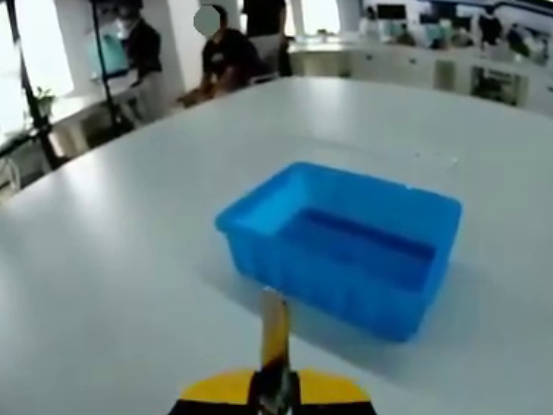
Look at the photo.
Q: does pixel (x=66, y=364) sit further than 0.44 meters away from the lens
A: no
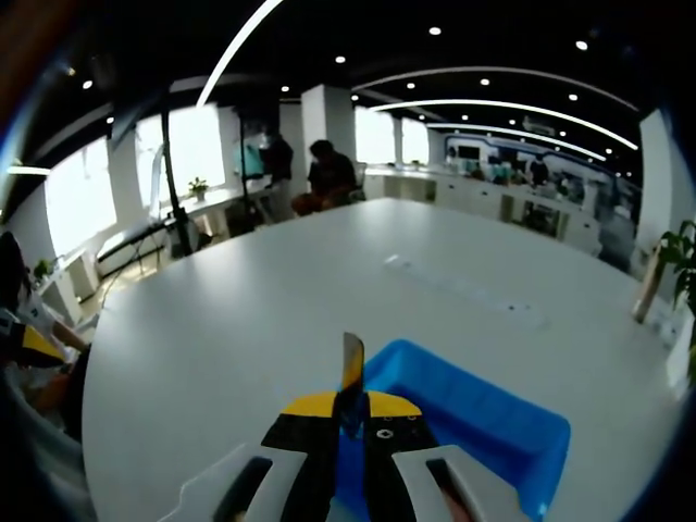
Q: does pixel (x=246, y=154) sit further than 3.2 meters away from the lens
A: no
